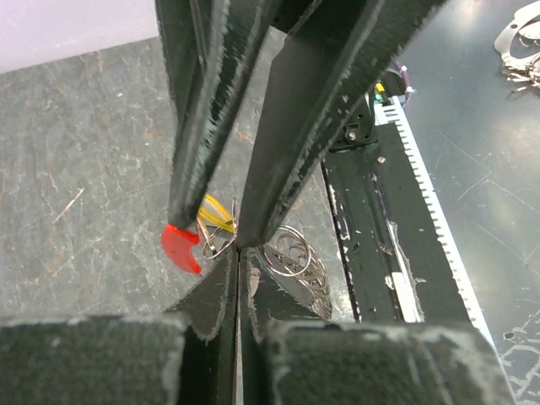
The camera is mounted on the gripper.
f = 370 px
Operator: Give me the range from the camera to the point at column 397, row 101.
Robot: Roughly 0.559 metres from the viewpoint.
Operator: camera to the point at column 2, row 68 distance pls
Robot: It's 0.778 metres away.
Operator: Is it the point at column 281, row 111 or the point at column 497, row 273 that's farther from the camera?
Robot: The point at column 497, row 273 is further.
Operator: Does the gap between the lens and the point at column 531, row 175 exceed 0.9 metres? (Y/N)
Robot: N.
Operator: The point at column 281, row 111 is how far from the point at column 2, row 68?
Robot: Just about 0.954 metres.
